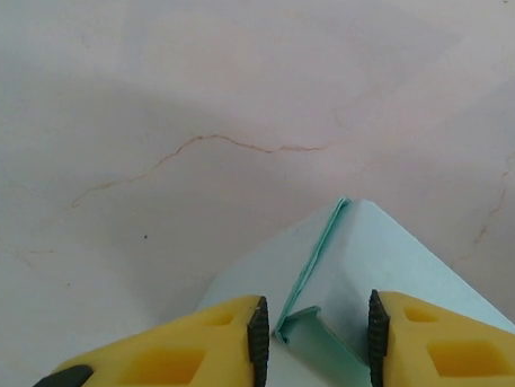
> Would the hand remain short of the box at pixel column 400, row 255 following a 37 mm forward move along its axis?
Nope
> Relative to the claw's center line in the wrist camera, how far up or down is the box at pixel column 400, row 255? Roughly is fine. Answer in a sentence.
The up/down offset of the box at pixel column 400, row 255 from the tool axis, in the gripper's frame, is 1 mm up.
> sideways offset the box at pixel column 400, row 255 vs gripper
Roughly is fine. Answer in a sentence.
To be in line with the box at pixel column 400, row 255, the fingertips should slide 21 mm to the right.
